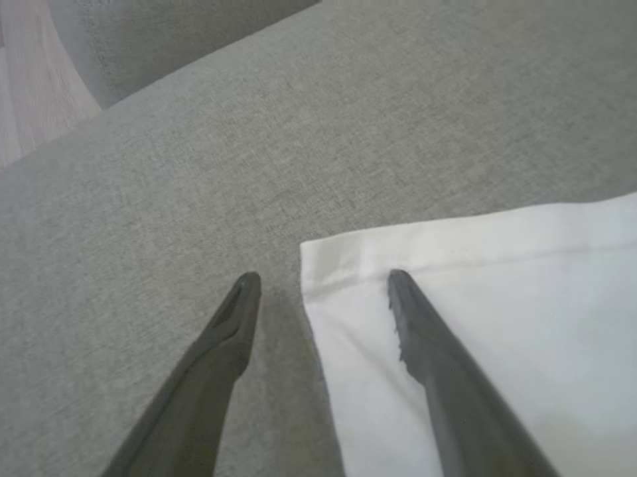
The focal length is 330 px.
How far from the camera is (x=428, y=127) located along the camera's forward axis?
0.390 ft

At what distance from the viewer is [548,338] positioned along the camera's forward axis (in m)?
0.088

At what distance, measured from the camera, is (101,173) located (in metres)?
0.135

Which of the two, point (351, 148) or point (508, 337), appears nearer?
point (508, 337)

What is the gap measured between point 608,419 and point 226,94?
17.2 centimetres

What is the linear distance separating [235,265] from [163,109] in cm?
8.6

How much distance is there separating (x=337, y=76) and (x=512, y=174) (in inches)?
3.14

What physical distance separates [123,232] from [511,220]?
13.6cm

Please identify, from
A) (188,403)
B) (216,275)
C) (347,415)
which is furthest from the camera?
(216,275)

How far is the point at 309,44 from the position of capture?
0.146 m

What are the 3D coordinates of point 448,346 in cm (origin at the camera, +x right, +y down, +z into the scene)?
(2.9, 2.4, 7.3)

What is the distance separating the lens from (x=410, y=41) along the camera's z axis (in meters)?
0.138

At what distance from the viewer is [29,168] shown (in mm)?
144

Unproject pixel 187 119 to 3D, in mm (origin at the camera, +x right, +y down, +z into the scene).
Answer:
(-57, -52, 139)

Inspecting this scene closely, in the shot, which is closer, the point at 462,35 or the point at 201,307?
the point at 201,307

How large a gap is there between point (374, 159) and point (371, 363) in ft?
0.227

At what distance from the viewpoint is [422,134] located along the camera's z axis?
11.8 cm

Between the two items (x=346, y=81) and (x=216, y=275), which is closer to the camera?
(x=216, y=275)

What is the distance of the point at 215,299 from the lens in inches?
4.21

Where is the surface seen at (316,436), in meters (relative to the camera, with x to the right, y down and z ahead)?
(-0.001, 0.055, 0.090)

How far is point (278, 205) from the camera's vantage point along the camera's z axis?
0.116 meters

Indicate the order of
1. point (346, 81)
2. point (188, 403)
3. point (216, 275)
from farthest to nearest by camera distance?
point (346, 81)
point (216, 275)
point (188, 403)

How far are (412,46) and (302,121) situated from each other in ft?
0.198
